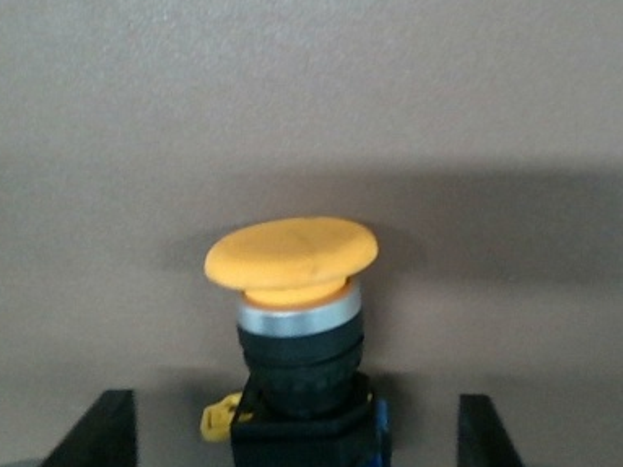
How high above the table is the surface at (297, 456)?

Approximately 1.2 inches.

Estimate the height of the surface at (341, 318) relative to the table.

Approximately 1.0 inches.

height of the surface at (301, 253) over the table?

Approximately 1.0 inches.

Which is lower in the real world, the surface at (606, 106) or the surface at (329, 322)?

The surface at (606, 106).

